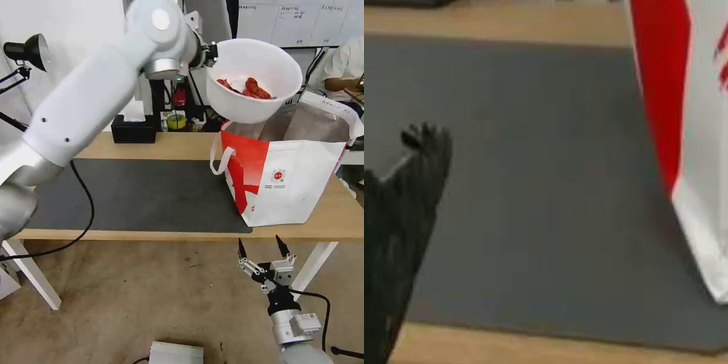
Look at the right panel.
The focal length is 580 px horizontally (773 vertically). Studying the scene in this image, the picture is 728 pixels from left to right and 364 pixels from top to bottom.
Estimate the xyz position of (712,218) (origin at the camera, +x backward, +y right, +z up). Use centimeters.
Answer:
(-23.6, 7.0, -1.1)

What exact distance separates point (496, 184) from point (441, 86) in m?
0.17

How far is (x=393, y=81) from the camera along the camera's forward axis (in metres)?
0.52

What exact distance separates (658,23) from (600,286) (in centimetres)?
9.1

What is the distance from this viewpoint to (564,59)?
56.3 cm

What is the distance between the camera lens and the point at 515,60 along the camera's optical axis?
566 mm

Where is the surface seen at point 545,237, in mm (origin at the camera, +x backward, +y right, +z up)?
(-295, 1, -20)

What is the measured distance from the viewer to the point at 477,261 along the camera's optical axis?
281 mm

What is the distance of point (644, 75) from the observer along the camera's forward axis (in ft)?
0.90

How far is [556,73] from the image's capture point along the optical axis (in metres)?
0.53

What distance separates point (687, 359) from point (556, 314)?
57mm

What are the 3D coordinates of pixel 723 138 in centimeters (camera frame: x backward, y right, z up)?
(-22.4, 7.2, 1.3)

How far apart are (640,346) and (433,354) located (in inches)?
3.13

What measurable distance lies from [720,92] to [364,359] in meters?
0.17

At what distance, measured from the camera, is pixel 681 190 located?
254 mm

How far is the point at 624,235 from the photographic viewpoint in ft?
0.96

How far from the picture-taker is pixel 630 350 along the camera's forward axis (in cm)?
22.6
